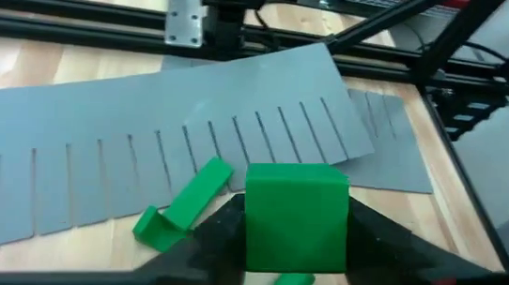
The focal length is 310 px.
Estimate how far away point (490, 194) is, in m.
1.592
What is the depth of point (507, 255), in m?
0.407
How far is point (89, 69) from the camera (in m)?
0.394
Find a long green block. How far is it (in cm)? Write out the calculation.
Pixel: (197, 194)
Edge pixels: (172, 223), (224, 162)
Span in pixels = √((224 − 172)² + (223 − 162)²) = 80 px
Real span ≈ 8.8 cm
Distance from the camera = focal length × real span / span in pixels = 310 × 8.8 / 80 = 34.1 cm
